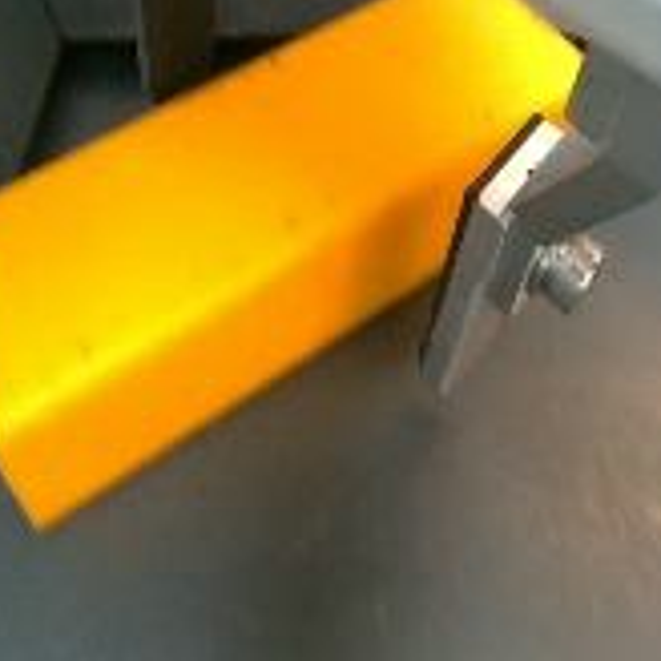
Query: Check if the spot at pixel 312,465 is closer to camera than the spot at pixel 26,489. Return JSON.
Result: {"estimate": false}
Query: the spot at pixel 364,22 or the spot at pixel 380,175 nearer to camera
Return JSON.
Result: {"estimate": "spot at pixel 380,175"}
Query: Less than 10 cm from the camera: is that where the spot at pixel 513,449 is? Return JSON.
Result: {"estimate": false}
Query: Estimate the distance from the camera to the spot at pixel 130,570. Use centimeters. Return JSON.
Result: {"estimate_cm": 12.8}
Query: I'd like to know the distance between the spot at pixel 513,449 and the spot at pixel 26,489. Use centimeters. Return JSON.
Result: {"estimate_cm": 10.4}
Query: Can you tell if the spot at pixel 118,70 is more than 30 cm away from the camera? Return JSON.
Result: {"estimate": false}
